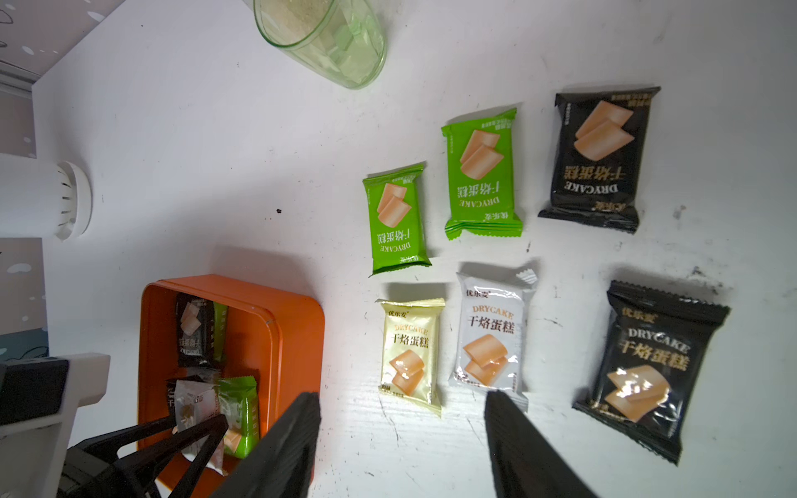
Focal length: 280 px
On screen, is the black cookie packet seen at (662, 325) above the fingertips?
yes
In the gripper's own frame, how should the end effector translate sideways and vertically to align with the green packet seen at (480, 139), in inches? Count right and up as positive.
[2.2, 2.5]
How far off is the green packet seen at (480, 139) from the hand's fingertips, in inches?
6.6
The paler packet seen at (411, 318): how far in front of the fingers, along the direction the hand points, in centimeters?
10.8
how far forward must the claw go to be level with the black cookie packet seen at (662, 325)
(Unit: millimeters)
60
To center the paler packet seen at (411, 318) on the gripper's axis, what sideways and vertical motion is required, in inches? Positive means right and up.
[0.3, -2.2]
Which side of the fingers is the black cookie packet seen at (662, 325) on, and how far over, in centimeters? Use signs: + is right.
14.7
